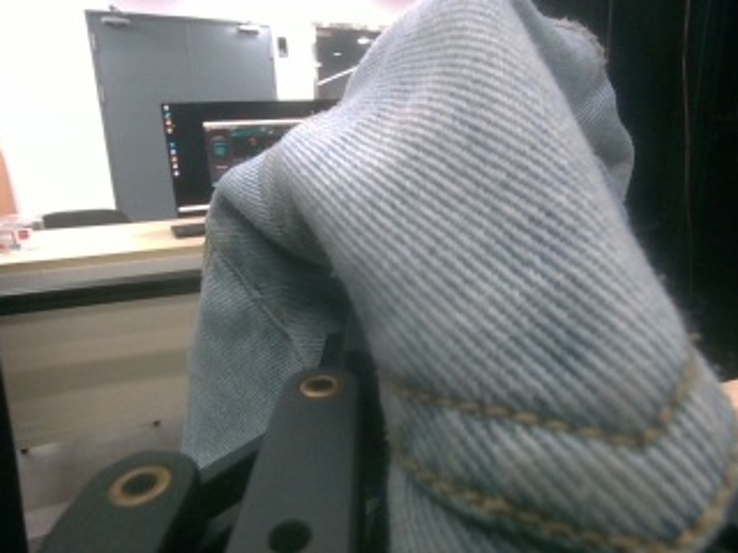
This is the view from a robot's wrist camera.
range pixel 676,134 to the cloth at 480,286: 1.59 meters
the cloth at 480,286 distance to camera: 0.06 meters
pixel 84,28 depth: 3.66 meters
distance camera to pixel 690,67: 1.28 meters
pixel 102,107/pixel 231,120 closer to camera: Pixel 231,120
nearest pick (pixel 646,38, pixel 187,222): Pixel 646,38
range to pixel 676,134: 1.35 meters
